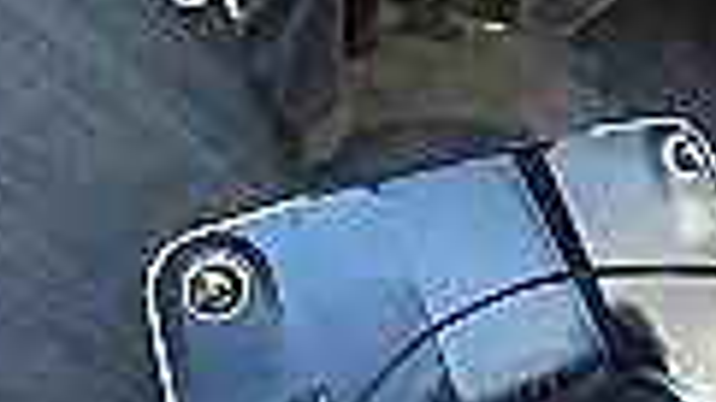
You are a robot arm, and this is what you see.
Which of these two is further from the camera: pixel <363, 274>, pixel <38, 44>? Tell me briefly.
Pixel <38, 44>.

Which of these two is further from the camera: pixel <405, 198>, pixel <50, 20>? Tell me briefly.
Pixel <50, 20>.

Which of these two is further from the camera: pixel <204, 357>, pixel <446, 357>? Tell me briefly.
Pixel <446, 357>.

In the actual world, pixel <405, 198> is how far from pixel <204, 357> (centimetres)? Round it. Tell me briefly.
I'd say 26 centimetres.

Judge whether pixel <310, 363> lies more than 60 centimetres away from the camera. (yes/no)
no

